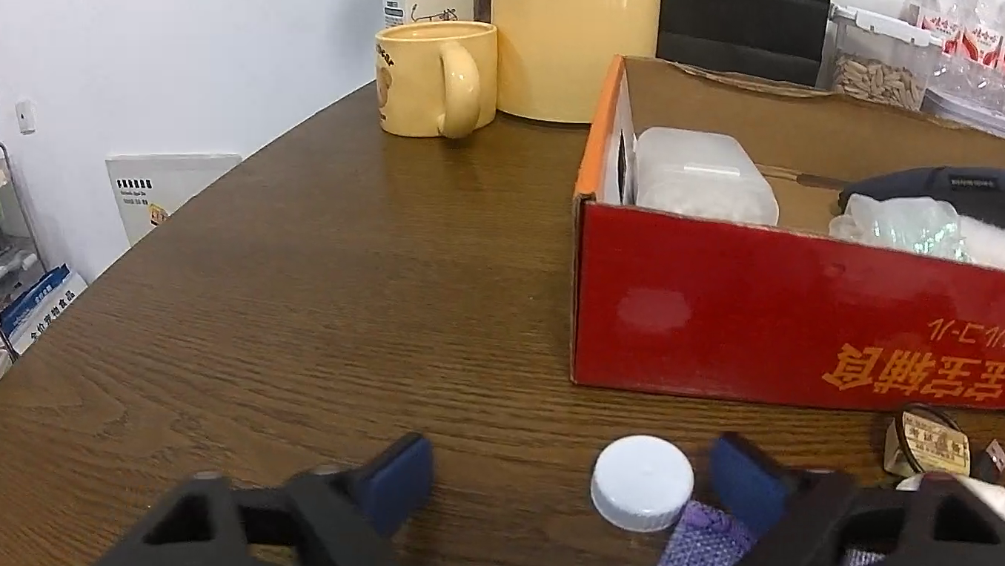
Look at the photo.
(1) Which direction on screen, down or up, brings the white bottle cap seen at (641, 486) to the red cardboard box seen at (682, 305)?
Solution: Up
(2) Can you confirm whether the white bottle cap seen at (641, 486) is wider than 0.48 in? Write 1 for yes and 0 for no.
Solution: 1
